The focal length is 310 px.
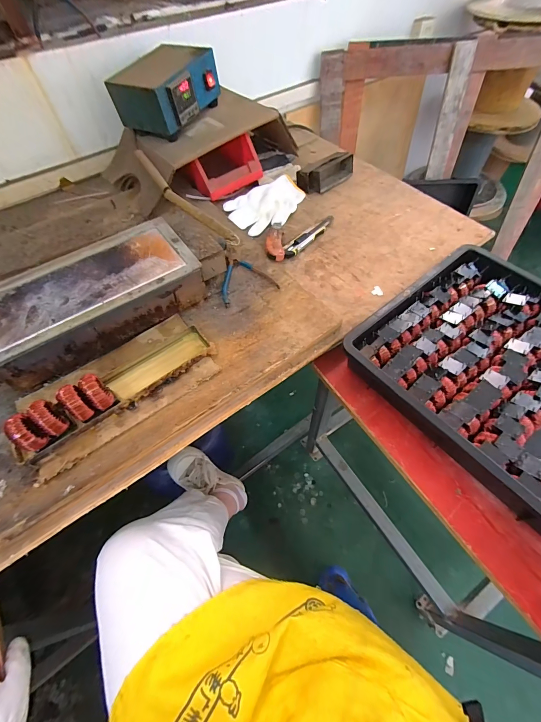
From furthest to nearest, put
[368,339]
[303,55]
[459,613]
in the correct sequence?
1. [303,55]
2. [459,613]
3. [368,339]

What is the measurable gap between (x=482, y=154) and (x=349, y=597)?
181.2 centimetres

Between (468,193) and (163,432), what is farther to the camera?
(468,193)

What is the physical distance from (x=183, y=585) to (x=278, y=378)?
12.90 inches

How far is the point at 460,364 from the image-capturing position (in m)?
0.488

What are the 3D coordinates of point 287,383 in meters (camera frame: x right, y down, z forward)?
(0.072, 0.093, 1.280)

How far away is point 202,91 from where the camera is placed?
26.65 inches

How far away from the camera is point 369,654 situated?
1.177 feet

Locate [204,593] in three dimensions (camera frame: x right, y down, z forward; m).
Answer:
(-0.093, 0.324, 0.427)

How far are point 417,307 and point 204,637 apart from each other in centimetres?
59.0

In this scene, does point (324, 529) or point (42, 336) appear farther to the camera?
point (324, 529)

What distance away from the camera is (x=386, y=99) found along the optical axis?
3.880 feet

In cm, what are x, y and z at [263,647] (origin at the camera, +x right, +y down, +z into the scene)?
(-0.8, 33.2, 35.4)

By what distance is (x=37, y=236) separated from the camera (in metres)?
0.654

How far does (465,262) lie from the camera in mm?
601

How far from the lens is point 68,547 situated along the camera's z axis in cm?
104.2

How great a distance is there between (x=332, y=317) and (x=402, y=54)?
3.331 ft

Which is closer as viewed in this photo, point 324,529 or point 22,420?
point 22,420

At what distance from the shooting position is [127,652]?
1.296 ft

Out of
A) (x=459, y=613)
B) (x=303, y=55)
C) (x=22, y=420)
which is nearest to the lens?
(x=22, y=420)

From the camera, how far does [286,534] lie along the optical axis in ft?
3.352

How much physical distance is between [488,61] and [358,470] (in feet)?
4.664

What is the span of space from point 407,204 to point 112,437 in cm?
79.5
